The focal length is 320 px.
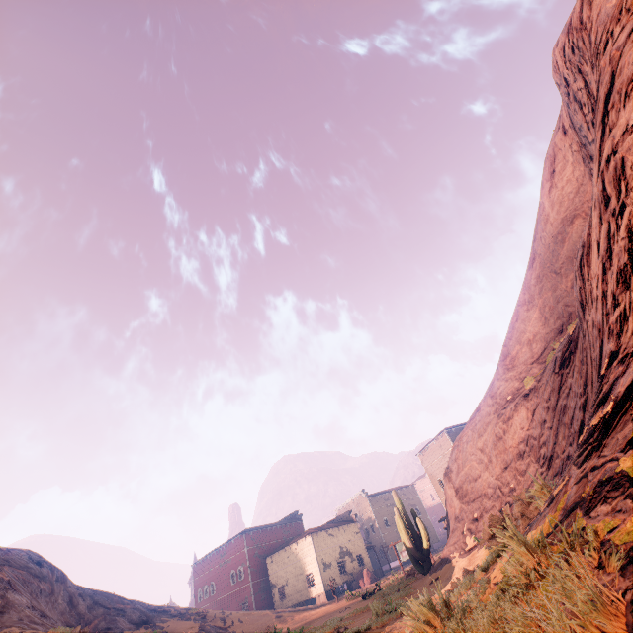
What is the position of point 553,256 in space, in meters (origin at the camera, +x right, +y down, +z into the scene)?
(10.49, -2.65, 14.02)

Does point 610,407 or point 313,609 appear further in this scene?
point 313,609

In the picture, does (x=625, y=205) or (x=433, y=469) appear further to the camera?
(x=433, y=469)

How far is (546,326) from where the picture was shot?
48.5 feet

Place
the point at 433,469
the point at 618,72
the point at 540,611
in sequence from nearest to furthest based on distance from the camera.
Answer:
the point at 540,611 → the point at 618,72 → the point at 433,469

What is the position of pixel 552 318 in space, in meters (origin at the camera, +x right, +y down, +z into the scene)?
(10.63, 0.11, 14.27)

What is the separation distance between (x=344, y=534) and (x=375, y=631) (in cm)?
4317

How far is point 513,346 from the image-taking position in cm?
1705

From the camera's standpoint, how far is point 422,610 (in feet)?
10.6

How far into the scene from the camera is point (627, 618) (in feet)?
4.56

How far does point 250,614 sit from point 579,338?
3807 cm

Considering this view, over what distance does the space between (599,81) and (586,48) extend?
335cm

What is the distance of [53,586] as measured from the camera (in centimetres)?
2205

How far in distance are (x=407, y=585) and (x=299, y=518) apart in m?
45.6

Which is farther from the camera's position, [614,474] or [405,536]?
[405,536]

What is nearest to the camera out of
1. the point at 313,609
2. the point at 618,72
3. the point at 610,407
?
the point at 610,407

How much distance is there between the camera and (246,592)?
144 feet

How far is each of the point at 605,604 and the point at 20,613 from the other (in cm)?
2474

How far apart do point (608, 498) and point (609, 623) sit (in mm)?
1050

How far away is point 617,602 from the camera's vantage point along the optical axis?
4.70 feet

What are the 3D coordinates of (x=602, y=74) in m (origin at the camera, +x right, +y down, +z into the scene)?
(4.50, -3.80, 4.97)

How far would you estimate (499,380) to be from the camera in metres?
17.4

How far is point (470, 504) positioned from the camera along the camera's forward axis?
1522cm
